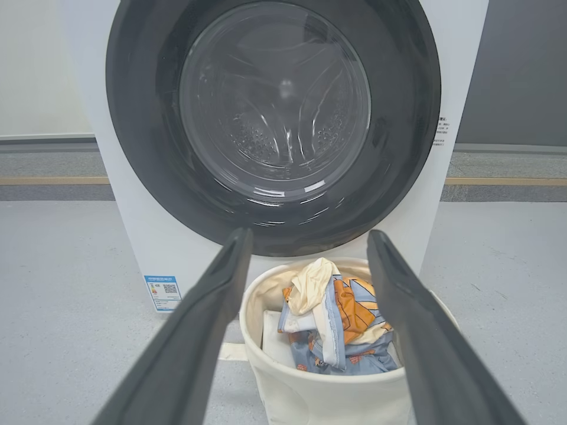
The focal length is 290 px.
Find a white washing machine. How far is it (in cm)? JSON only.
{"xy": [274, 107], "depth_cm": 51.1}
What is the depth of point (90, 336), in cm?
69.7
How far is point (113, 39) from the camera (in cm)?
39.2
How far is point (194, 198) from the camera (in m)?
0.529
